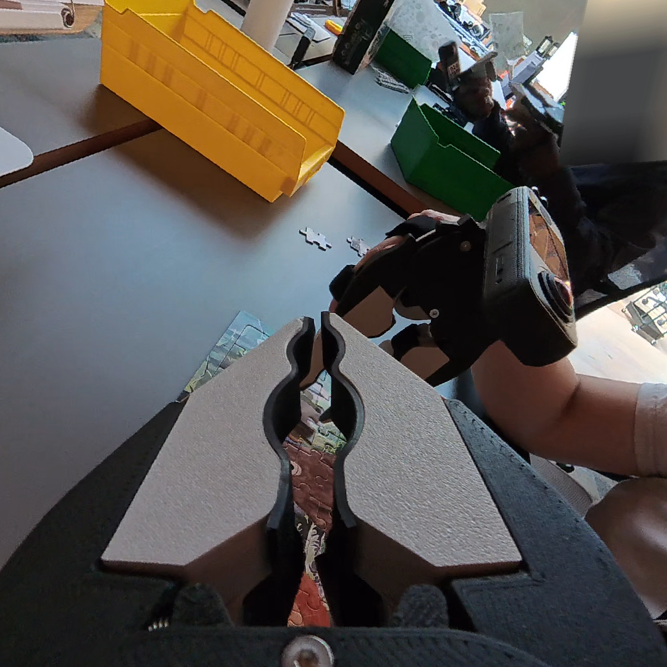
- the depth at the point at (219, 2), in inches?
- 149.2 in.
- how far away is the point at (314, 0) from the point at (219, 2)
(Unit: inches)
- 43.9 in.
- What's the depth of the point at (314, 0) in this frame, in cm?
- 445.1 cm.
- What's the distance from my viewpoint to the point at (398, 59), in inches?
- 62.8 in.
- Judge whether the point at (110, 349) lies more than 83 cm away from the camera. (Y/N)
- N.
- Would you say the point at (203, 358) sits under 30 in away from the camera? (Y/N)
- Y.
